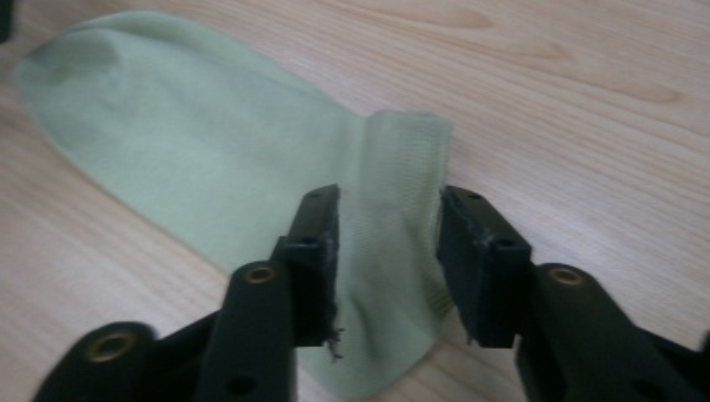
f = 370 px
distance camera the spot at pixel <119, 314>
5.3in
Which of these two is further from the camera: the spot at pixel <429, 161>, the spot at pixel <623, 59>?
the spot at pixel <623, 59>
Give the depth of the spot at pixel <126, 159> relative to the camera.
5.7in
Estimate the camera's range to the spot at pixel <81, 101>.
6.1in
